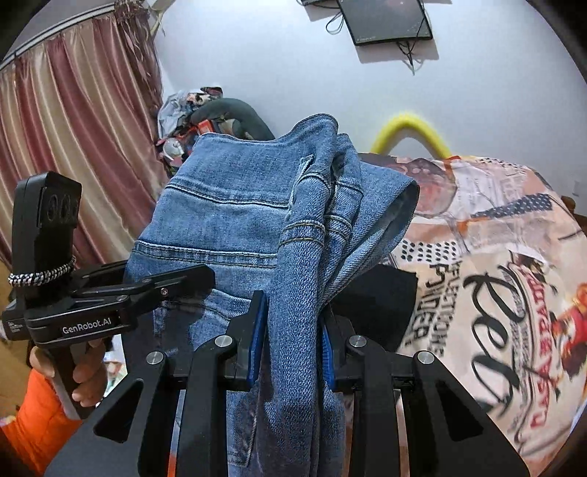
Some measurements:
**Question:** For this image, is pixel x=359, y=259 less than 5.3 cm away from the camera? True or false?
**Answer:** False

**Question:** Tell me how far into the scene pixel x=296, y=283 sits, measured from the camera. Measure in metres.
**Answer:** 0.090 m

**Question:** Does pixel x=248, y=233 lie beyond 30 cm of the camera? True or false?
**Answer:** False

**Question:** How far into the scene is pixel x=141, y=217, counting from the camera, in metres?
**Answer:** 1.346 m

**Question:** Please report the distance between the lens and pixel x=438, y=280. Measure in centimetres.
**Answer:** 31.4 cm

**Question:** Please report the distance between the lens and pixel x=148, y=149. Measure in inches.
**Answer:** 54.4 in

